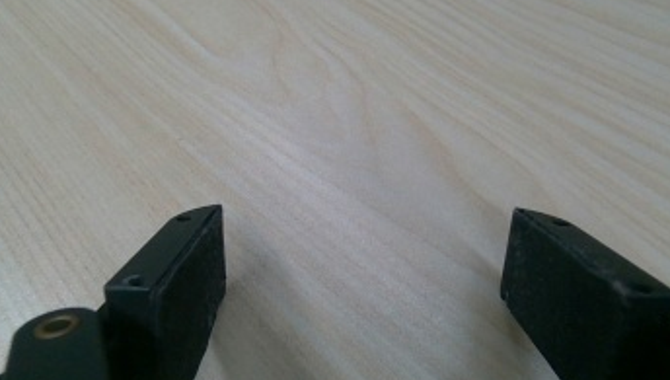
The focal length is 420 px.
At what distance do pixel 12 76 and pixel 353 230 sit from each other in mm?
128

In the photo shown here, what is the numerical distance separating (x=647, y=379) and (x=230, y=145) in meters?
0.110

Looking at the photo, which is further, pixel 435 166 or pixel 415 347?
pixel 435 166

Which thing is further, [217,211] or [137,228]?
[137,228]

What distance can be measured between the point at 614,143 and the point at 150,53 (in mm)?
155

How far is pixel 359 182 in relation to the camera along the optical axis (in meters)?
0.122

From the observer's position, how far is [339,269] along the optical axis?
0.356ft

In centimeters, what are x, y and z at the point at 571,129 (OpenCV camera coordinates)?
(7.4, -1.9, 13.5)

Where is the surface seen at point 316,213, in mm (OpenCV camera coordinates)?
(-5, 7, 117)

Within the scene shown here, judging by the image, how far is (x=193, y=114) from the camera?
0.134 metres

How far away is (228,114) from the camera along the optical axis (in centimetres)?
13.4

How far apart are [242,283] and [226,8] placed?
11.0 centimetres

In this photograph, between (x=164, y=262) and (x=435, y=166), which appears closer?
(x=164, y=262)

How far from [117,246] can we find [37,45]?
9.2 centimetres

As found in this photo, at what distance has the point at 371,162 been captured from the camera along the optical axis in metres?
0.126

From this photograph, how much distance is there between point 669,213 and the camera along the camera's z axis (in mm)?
120

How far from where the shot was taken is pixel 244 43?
15.2 cm

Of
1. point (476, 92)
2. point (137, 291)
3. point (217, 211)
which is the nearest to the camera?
point (137, 291)

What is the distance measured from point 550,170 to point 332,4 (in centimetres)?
9.9

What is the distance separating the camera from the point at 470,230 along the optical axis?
0.378ft

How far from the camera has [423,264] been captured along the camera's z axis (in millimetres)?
110

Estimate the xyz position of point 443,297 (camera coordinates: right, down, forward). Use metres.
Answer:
(0.027, 0.027, 0.105)

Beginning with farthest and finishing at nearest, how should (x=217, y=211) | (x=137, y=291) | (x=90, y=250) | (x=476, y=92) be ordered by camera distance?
1. (x=476, y=92)
2. (x=90, y=250)
3. (x=217, y=211)
4. (x=137, y=291)
